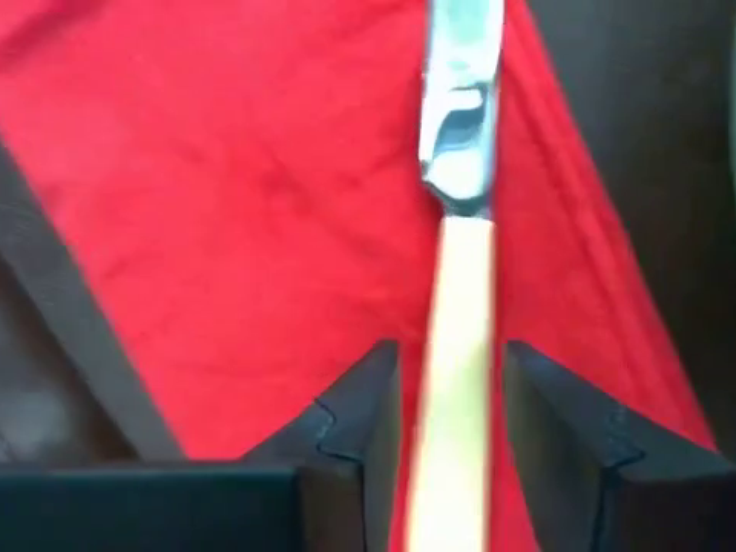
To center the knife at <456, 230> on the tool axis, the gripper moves 0.1cm to the left and 2.8cm up.
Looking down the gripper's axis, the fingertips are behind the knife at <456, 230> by 1.0cm.
